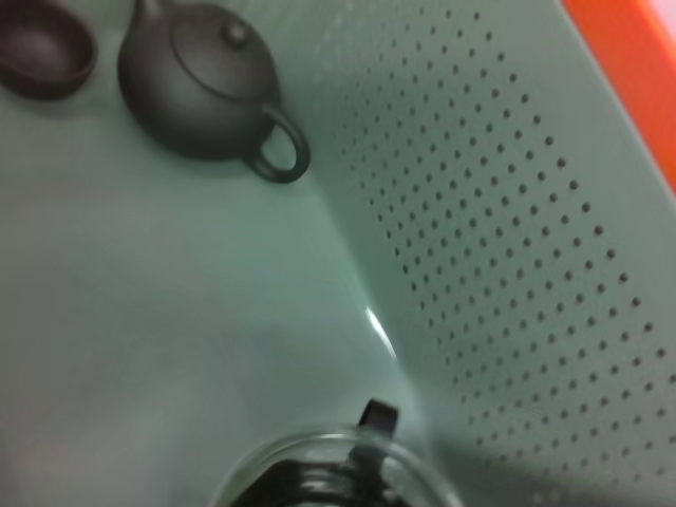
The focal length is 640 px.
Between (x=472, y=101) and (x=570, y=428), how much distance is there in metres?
0.145

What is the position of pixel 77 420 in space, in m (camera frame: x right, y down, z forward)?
(-0.101, 0.062, 0.243)

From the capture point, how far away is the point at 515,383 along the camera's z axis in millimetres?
289

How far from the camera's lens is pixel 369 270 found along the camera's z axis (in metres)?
0.348

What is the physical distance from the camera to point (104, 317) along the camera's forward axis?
0.267 m

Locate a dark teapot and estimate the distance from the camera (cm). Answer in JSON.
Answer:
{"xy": [200, 78], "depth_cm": 29.3}

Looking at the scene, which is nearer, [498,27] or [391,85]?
[498,27]

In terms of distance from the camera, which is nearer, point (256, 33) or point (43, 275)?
point (43, 275)

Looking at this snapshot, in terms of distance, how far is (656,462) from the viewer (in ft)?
0.813

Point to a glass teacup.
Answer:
[327, 475]

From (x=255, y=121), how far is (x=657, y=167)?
0.180 m

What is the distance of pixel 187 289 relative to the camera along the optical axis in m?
0.292

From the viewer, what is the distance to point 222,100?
0.299 meters

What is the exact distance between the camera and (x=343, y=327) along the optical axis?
0.331 metres

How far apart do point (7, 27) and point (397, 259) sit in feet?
0.680

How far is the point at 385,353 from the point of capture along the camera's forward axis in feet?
1.109

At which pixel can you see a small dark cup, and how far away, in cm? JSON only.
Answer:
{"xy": [42, 49], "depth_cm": 28.4}

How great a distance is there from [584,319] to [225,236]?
169 millimetres

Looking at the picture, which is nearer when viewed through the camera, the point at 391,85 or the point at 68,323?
the point at 68,323

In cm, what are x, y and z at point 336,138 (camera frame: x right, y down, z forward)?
(-0.4, -6.4, 34.6)
